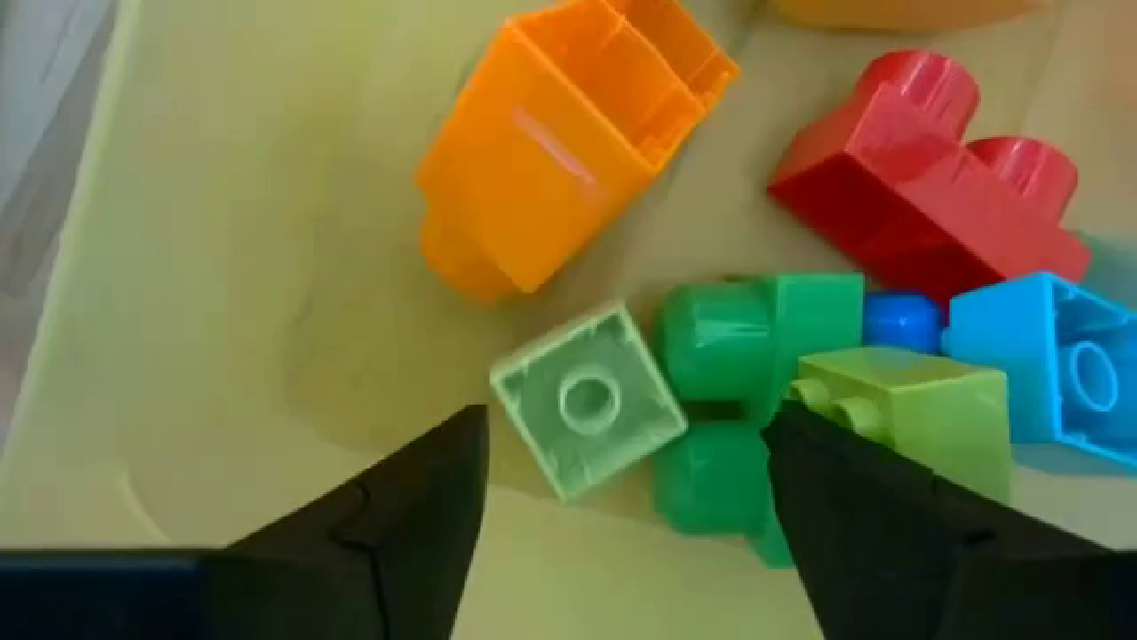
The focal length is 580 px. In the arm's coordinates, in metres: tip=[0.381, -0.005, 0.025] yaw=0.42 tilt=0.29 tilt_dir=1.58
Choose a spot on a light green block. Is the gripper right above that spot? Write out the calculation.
Light green block: pixel (587, 400)
Going straight down, the gripper lands at: (614, 411)
Offset right in the picture ≈ -0.005 m
Offset up in the picture ≈ 0.002 m
Picture right, in the arm's axes = (cos(yaw), sin(yaw)) = (cos(0.42), sin(0.42)) = (0.913, 0.408)
Picture up, in the arm's axes = (-sin(yaw), cos(yaw)) = (-0.408, 0.913)
Move = offset right × picture right + offset up × picture up = -0.005 × (0.913, 0.408) + 0.002 × (-0.408, 0.913) = (-0.005, 0.000) m
New position = tip + move = (0.381, -0.005) + (-0.005, 0.000) = (0.376, -0.005) m
Distance to move = √((-0.005)² + 0.000²) = 0.005 m
Lined up (within 0.02 m)? 0.005 < 0.02, so yes
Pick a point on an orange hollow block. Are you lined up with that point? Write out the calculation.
Orange hollow block: pixel (569, 132)
Going straight down, the gripper lands at: (614, 411)
Offset right in the picture ≈ -0.013 m
Offset up in the picture ≈ 0.050 m
Picture right, in the arm's axes = (cos(yaw), sin(yaw)) = (cos(0.42), sin(0.42)) = (0.913, 0.408)
Picture up, in the arm's axes = (-sin(yaw), cos(yaw)) = (-0.408, 0.913)
Move = offset right × picture right + offset up × picture up = -0.013 × (0.913, 0.408) + 0.050 × (-0.408, 0.913) = (-0.032, 0.040) m
New position = tip + move = (0.381, -0.005) + (-0.032, 0.040) = (0.349, 0.035) m
Distance to move = √((-0.032)² + 0.040²) = 0.051 m
Lined up (within 0.02 m)? 0.051 ≥ 0.02, so no
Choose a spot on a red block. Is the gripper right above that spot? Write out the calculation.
Red block: pixel (915, 169)
Going straight down, the gripper lands at: (614, 411)
Offset right in the picture ≈ 0.062 m
Offset up in the picture ≈ 0.050 m
Picture right, in the arm's axes = (cos(yaw), sin(yaw)) = (cos(0.42), sin(0.42)) = (0.913, 0.408)
Picture up, in the arm's axes = (-sin(yaw), cos(yaw)) = (-0.408, 0.913)
Move = offset right × picture right + offset up × picture up = 0.062 × (0.913, 0.408) + 0.050 × (-0.408, 0.913) = (0.036, 0.071) m
New position = tip + move = (0.381, -0.005) + (0.036, 0.071) = (0.417, 0.066) m
Distance to move = √(0.036² + 0.071²) = 0.080 m
Lined up (within 0.02 m)? 0.080 ≥ 0.02, so no
